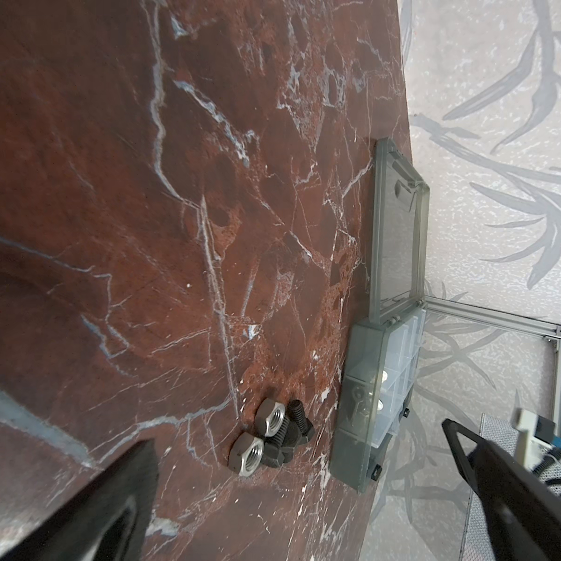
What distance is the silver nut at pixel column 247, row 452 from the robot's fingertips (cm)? 14.7
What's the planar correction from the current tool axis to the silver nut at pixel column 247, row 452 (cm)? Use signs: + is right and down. (-4.8, 11.1)
